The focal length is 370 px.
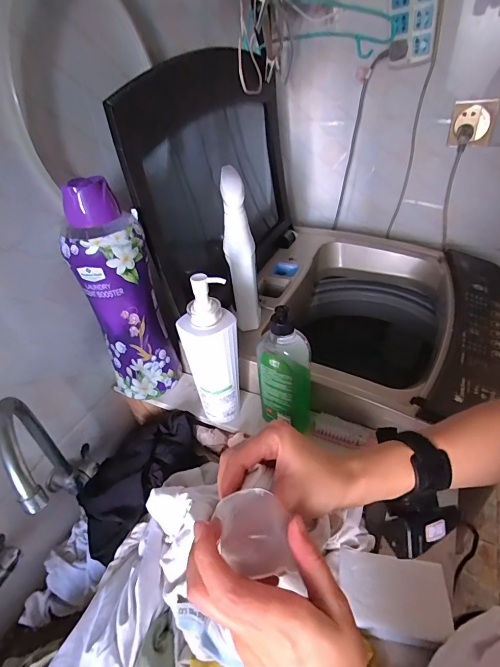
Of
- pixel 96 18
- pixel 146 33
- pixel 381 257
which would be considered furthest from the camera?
pixel 381 257

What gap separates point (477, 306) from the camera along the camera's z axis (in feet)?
2.37

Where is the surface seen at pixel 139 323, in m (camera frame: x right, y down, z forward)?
(-0.169, -0.015, 0.564)

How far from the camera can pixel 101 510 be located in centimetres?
56.2

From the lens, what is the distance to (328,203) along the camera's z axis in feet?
3.67

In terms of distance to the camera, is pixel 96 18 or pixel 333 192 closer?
pixel 96 18

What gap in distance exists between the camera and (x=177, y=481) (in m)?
0.53

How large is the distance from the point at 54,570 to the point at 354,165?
1.08 meters

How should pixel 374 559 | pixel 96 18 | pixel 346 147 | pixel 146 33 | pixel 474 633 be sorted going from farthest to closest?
pixel 346 147 > pixel 146 33 > pixel 96 18 > pixel 374 559 > pixel 474 633

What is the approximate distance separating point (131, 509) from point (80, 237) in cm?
38.3

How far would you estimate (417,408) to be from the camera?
1.802ft

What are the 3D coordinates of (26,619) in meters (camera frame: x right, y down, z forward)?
(-0.335, 0.429, 0.557)

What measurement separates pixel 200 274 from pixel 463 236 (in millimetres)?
860

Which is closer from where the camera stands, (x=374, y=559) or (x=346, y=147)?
(x=374, y=559)

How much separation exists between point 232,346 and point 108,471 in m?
0.30

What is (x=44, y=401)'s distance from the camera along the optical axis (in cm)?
58.8

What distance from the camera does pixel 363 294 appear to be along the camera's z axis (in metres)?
0.98

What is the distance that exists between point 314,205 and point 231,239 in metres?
0.63

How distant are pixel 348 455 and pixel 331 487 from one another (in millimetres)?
35

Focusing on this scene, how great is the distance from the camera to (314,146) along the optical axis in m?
1.04

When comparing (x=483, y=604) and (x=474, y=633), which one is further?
(x=483, y=604)

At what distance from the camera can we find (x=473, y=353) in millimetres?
618

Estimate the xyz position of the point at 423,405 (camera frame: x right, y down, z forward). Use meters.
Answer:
(0.256, 0.106, 0.548)
